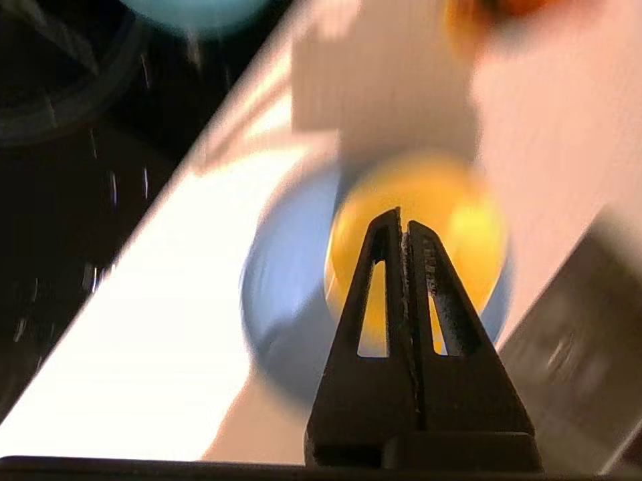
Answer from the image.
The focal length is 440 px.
The distance from the camera to the spot at pixel [247, 74] is 30.8cm.
Along the camera's viewing axis, the spot at pixel [245, 394] is 34.0cm out.
From the spot at pixel [265, 138] to the spot at pixel [69, 281] it is 16.3cm.
The real-world distance between the spot at pixel [245, 394] and the spot at pixel [247, 74] is approximately 23.7cm.
The distance from the camera to the spot at pixel [179, 377] is 32.9cm.
Relative to the camera, the spot at pixel [69, 281] sits at a depth of 30.3cm.
Between the spot at pixel [265, 138] and the spot at pixel [542, 292], the object deeper in the scene is the spot at pixel [542, 292].
The spot at pixel [227, 147] lies at roughly 31.1cm from the camera.
